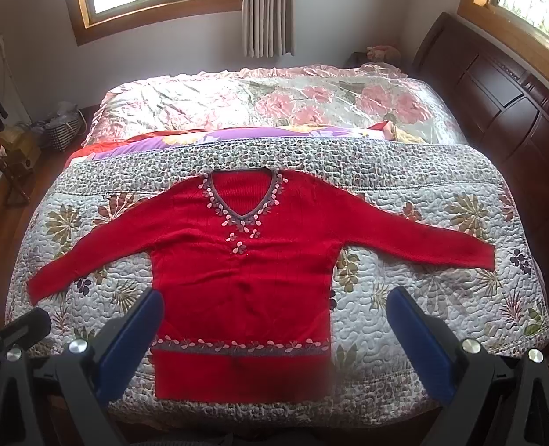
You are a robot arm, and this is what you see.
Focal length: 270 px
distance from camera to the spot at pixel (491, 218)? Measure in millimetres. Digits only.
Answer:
588
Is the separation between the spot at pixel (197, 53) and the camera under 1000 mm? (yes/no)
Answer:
No
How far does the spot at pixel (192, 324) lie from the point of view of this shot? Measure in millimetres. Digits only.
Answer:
544
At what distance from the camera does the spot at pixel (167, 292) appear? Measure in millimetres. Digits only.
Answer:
571
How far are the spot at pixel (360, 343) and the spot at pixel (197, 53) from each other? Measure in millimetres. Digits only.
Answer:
2187
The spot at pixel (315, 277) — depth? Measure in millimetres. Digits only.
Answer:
587
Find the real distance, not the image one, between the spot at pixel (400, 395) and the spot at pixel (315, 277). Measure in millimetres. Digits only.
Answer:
365
